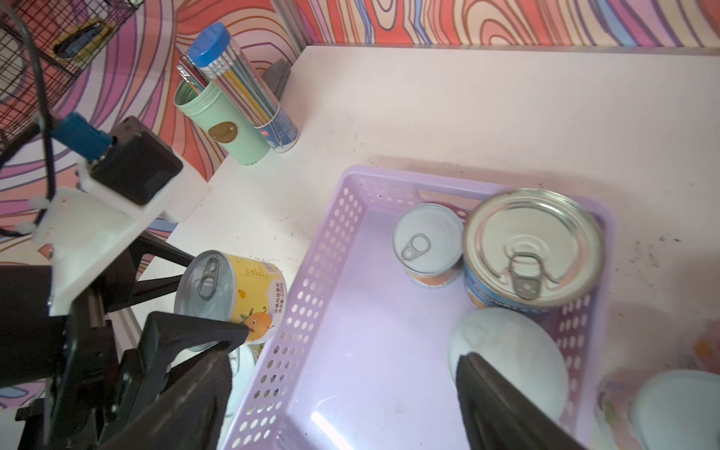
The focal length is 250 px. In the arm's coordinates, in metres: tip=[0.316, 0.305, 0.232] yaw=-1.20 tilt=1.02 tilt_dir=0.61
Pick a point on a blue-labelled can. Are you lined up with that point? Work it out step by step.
Blue-labelled can: at (533, 241)
Going straight down, the gripper lands at: (422, 374)
Gap right in the picture ≈ 0.106 m
Gap up in the picture ≈ 0.081 m
Picture right, in the arm's axes = (cos(yaw), sin(yaw)) = (cos(-1.20), sin(-1.20)) = (0.362, -0.932)
Picture up, in the arm's axes = (-sin(yaw), cos(yaw)) = (0.932, 0.362)
Move = gap right × picture right + gap up × picture up = 0.106 × (0.362, -0.932) + 0.081 × (0.932, 0.362) = (0.114, -0.069) m
Target = tip + move = (0.316, 0.305) + (0.114, -0.069) = (0.430, 0.236) m
Length of the move = √(0.114² + (-0.069)²) = 0.133 m
Lined up (within 0.02 m)? 0.133 ≥ 0.02, so no
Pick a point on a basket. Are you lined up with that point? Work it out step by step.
Basket: at (351, 385)
Going straight down, the gripper lands at: (422, 374)
Gap right in the picture ≈ -0.084 m
Gap up in the picture ≈ -0.011 m
Picture right, in the arm's axes = (cos(yaw), sin(yaw)) = (cos(-1.20), sin(-1.20)) = (0.362, -0.932)
Picture up, in the arm's axes = (-sin(yaw), cos(yaw)) = (0.932, 0.362)
Move = gap right × picture right + gap up × picture up = -0.084 × (0.362, -0.932) + (-0.011) × (0.932, 0.362) = (-0.041, 0.074) m
Target = tip + move = (0.316, 0.305) + (-0.041, 0.074) = (0.275, 0.379) m
Length of the move = √((-0.041)² + 0.074²) = 0.085 m
Lined up (within 0.02 m)? 0.085 ≥ 0.02, so no
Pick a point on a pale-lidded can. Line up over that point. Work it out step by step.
Pale-lidded can: at (231, 288)
Going straight down, the gripper lands at: (422, 374)
Gap right in the picture ≈ -0.126 m
Gap up in the picture ≈ 0.055 m
Picture right, in the arm's axes = (cos(yaw), sin(yaw)) = (cos(-1.20), sin(-1.20)) = (0.362, -0.932)
Picture up, in the arm's axes = (-sin(yaw), cos(yaw)) = (0.932, 0.362)
Move = gap right × picture right + gap up × picture up = -0.126 × (0.362, -0.932) + 0.055 × (0.932, 0.362) = (0.006, 0.137) m
Target = tip + move = (0.316, 0.305) + (0.006, 0.137) = (0.322, 0.442) m
Length of the move = √(0.006² + 0.137²) = 0.137 m
Lined up before the move (within 0.02 m)? 0.137 ≥ 0.02, so no
